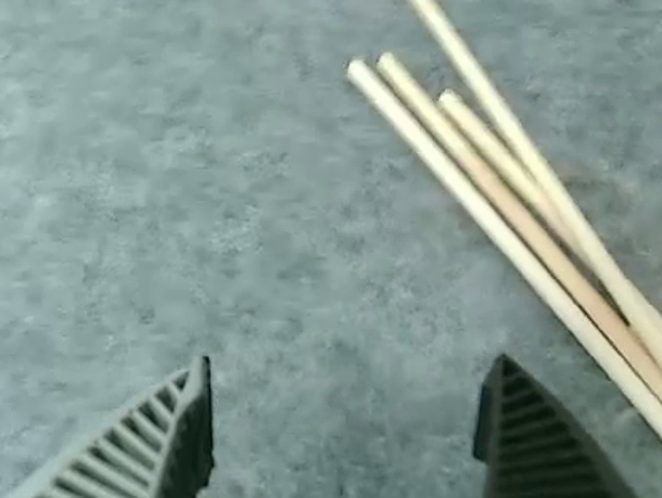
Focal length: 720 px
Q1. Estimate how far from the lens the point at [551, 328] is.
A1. The point at [551, 328] sits about 20.6 cm away.

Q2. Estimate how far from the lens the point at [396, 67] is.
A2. The point at [396, 67] sits about 24.3 cm away.

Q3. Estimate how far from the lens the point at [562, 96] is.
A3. The point at [562, 96] sits about 23.8 cm away.

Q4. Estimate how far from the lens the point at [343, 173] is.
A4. The point at [343, 173] sits about 22.5 cm away.

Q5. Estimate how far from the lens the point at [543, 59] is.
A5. The point at [543, 59] sits about 24.5 cm away.

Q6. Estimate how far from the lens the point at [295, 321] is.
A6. The point at [295, 321] sits about 20.3 cm away.

